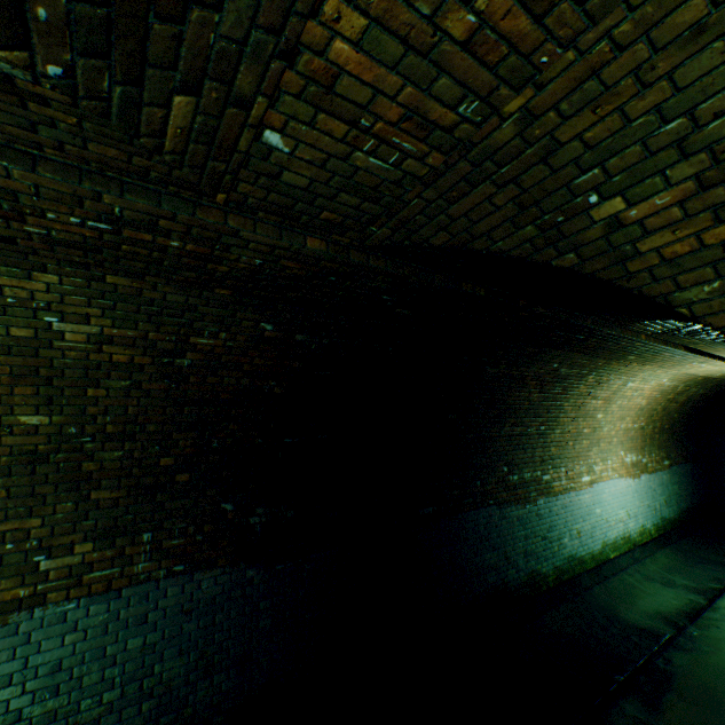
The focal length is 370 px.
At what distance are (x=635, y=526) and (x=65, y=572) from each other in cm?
1158

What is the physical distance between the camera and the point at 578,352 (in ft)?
18.2

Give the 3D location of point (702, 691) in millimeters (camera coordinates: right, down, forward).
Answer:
(4669, 4508, 4986)

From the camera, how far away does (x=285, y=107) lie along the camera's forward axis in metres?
1.44

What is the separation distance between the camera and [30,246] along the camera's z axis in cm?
207

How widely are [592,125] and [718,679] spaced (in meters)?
7.81

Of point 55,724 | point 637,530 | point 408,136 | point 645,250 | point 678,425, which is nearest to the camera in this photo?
point 408,136

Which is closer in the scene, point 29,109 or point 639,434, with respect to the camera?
point 29,109

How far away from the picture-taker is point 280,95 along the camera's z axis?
1396mm

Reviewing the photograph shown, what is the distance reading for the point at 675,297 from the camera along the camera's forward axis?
6.37 feet

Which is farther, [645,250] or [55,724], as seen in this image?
[55,724]

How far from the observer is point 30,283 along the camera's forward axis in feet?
8.10

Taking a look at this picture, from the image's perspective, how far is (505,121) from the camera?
1.55m

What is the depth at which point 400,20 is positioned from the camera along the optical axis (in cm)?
117

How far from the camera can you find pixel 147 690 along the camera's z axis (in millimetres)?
3437

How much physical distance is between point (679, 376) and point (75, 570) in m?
12.0

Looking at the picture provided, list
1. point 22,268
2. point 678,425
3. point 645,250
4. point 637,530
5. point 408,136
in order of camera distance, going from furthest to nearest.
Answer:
point 678,425 > point 637,530 > point 22,268 > point 645,250 > point 408,136

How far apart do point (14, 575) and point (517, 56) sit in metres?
4.86

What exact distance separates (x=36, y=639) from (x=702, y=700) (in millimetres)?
7764

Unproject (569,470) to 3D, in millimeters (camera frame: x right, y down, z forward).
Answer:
(4606, 2391, 8093)

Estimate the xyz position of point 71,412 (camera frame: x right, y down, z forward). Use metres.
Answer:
(-2.52, 0.44, 3.20)

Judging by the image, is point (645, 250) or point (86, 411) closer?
point (645, 250)

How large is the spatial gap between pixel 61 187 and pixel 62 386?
2.09 meters
